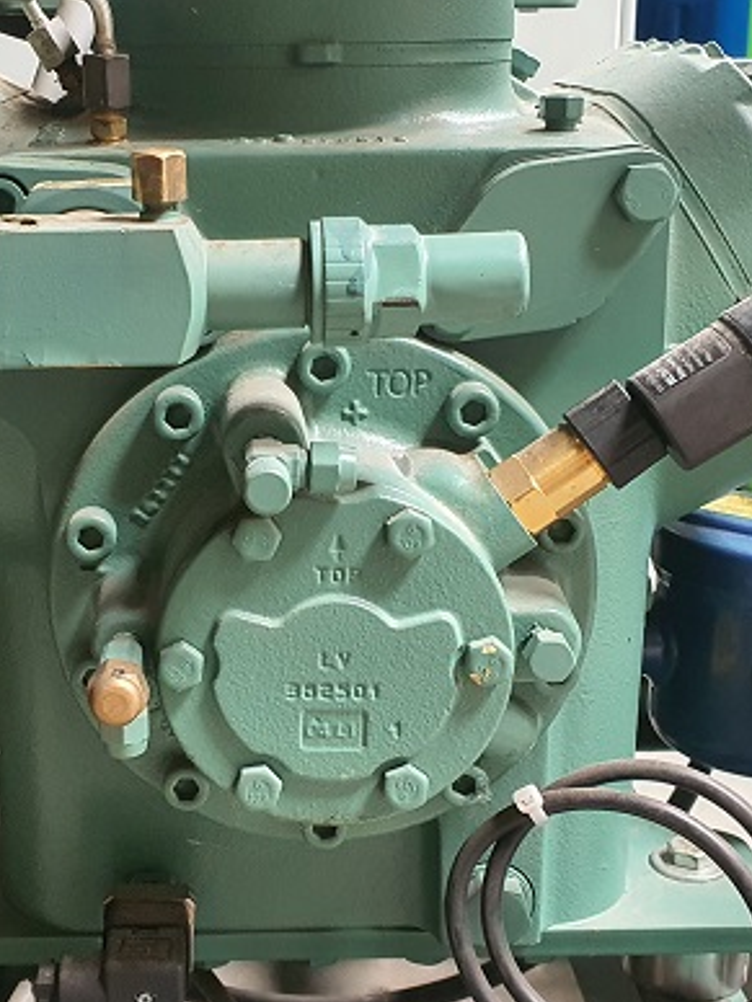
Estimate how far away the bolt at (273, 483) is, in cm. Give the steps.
Edges: (268, 439), (268, 518)
True span ≈ 2.4 cm
Span in the image = 518 - 439 = 79 px
Focal length ≈ 1550 px
Depth = focal length * true span / span in the image = 1550 * 2.4 / 79 = 47.1 cm
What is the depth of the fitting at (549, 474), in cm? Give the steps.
Edges: (508, 508), (591, 451)
True span ≈ 3.1 cm
Span in the image = sqrt((591 - 508)^2 + (508 - 451)^2) = 101 px
Depth = focal length * true span / span in the image = 1550 * 3.1 / 101 = 47.6 cm
